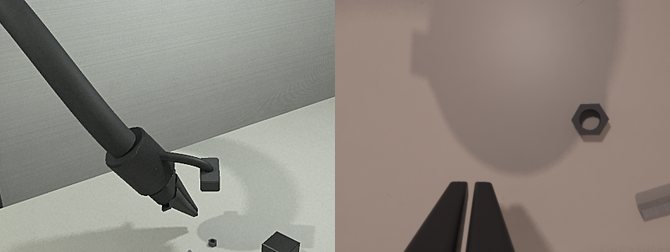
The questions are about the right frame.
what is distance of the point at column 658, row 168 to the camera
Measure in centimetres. It's roughly 10.4 cm from the lens.
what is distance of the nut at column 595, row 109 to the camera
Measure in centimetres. It's roughly 10.5 cm from the lens.
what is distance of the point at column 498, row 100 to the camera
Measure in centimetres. It's roughly 12.3 cm from the lens.
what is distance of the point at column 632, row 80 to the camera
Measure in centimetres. It's roughly 10.8 cm from the lens.
